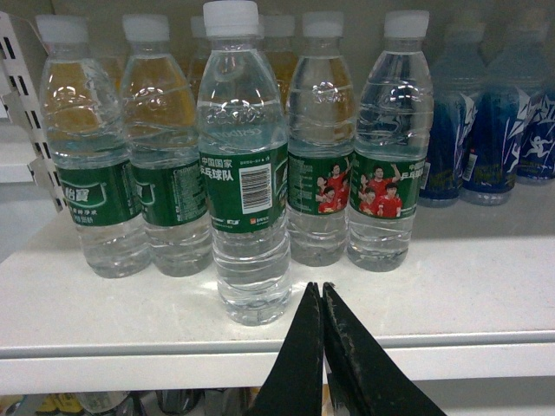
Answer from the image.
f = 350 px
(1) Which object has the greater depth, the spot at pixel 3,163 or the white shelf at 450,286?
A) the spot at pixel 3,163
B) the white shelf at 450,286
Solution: A) the spot at pixel 3,163
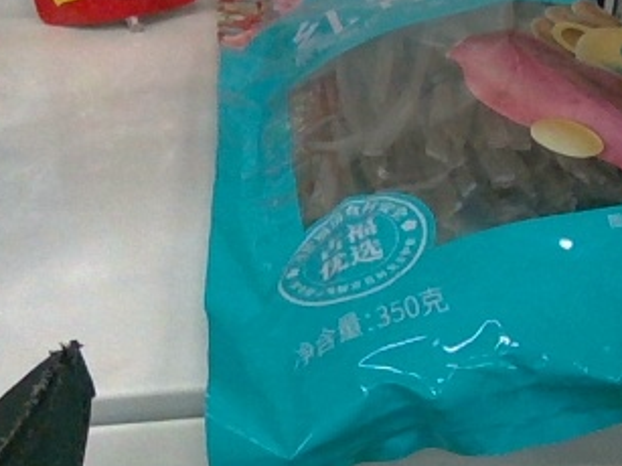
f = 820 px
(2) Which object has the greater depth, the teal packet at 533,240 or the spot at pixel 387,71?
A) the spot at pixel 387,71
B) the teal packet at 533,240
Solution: A) the spot at pixel 387,71
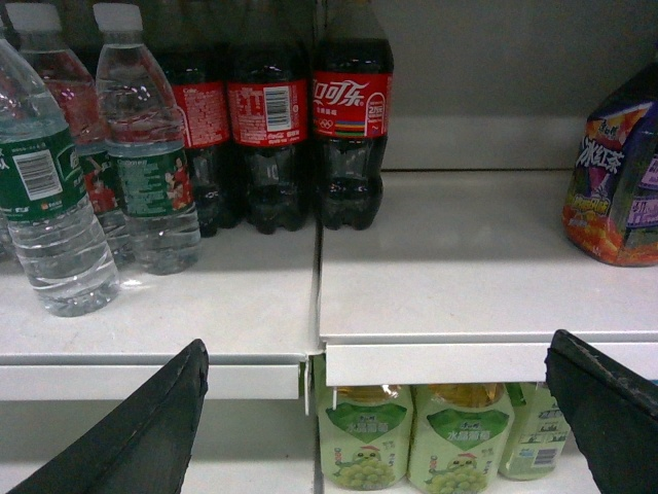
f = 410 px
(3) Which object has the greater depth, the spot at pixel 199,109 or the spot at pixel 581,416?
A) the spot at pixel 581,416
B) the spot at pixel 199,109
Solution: B) the spot at pixel 199,109
